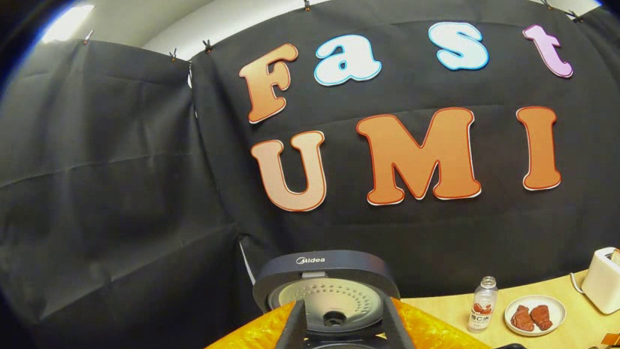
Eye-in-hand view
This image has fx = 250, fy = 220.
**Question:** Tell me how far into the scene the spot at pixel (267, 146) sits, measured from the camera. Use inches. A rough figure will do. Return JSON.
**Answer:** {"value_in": 39}

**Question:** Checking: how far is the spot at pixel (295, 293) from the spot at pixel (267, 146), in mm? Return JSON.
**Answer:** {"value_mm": 739}

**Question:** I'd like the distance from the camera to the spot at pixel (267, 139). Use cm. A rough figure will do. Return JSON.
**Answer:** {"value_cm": 97}

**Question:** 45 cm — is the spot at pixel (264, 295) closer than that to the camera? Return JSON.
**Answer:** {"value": true}

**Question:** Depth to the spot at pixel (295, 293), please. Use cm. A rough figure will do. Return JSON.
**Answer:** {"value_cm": 35}

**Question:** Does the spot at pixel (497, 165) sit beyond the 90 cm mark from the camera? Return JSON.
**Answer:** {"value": false}

